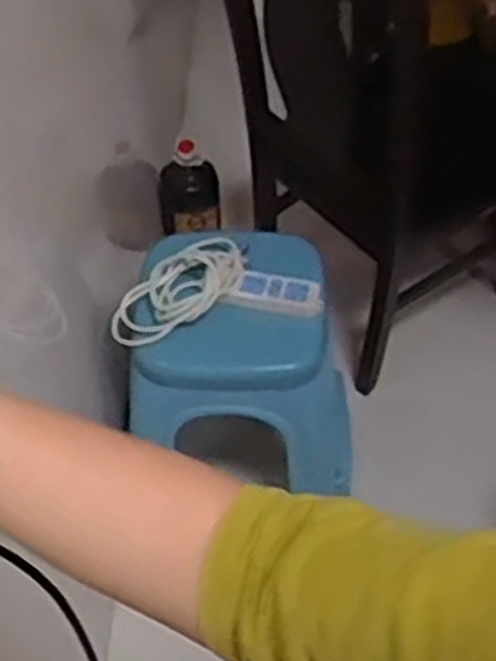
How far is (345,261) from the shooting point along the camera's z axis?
1796 mm

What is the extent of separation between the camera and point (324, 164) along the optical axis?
1.471m

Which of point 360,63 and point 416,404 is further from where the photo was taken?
point 416,404

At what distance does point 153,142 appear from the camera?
1.905m

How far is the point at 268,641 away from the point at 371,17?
0.986 metres

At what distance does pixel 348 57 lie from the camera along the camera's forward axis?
4.201 feet

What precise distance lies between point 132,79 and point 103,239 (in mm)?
324

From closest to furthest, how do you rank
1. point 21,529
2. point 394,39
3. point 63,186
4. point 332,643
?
point 332,643 → point 21,529 → point 394,39 → point 63,186

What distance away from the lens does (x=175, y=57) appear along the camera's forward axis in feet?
6.286

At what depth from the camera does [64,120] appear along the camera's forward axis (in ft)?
5.668

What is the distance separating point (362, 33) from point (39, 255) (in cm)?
59.0

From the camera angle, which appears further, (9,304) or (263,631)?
(9,304)

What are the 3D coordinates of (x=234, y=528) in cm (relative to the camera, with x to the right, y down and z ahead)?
(-0.6, 8.6, 40.9)

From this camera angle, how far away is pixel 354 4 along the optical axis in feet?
3.898

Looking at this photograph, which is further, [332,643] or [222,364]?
[222,364]

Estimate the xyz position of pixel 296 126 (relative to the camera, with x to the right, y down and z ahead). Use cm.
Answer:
(7.3, -31.1, 141.6)

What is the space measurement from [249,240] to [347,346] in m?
0.607

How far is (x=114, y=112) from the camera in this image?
181.4 centimetres

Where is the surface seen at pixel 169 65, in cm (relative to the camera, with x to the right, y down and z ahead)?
(-16.2, -55.0, 190.9)

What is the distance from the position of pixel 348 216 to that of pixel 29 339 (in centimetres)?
57.8

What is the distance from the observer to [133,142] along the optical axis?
1.859 meters

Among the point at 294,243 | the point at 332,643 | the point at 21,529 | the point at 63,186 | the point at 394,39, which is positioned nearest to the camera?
the point at 332,643

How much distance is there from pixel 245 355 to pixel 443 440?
64.5cm
